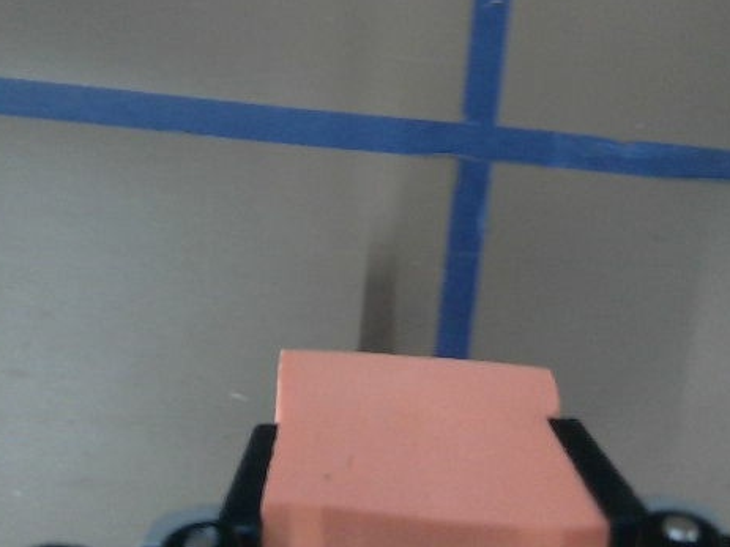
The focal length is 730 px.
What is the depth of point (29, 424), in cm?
21.3
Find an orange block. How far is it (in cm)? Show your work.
Pixel: (415, 462)
Edges: (271, 461), (569, 461)
Size in pixels = 569 - 271 = 298 px
Real size ≈ 5.6 cm
Depth = focal length × real size / size in pixels = 730 × 5.6 / 298 = 13.7 cm
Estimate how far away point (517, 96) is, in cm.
20.1
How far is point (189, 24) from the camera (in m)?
0.197
